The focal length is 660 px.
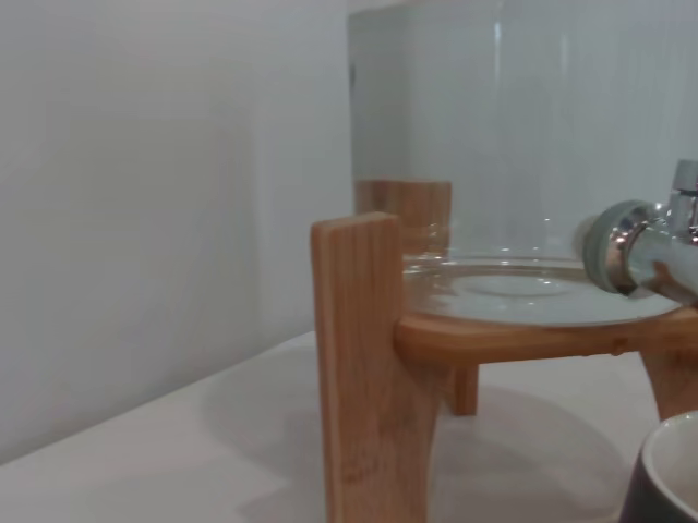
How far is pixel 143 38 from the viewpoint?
390 mm

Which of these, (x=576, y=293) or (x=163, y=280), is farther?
(x=163, y=280)

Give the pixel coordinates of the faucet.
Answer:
[644,248]

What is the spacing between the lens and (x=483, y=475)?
331 mm

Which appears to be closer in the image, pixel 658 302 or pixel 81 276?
pixel 658 302

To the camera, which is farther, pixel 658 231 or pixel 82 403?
pixel 82 403

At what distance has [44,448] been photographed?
0.373 metres

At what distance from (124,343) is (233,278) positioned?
0.092 metres

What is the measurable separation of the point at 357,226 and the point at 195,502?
169mm

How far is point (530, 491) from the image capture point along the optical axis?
318 mm

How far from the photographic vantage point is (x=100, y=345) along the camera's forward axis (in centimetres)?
40.3

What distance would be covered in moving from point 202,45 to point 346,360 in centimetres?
26.5

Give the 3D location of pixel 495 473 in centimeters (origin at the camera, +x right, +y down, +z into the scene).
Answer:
(7.7, 10.4, 33.3)

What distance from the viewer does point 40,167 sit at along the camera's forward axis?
1.174ft

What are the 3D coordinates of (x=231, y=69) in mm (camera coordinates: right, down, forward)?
(-73, -130, 443)

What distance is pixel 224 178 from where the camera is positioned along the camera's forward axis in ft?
1.489

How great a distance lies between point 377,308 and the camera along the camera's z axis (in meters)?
0.246

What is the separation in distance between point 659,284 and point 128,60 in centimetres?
30.8
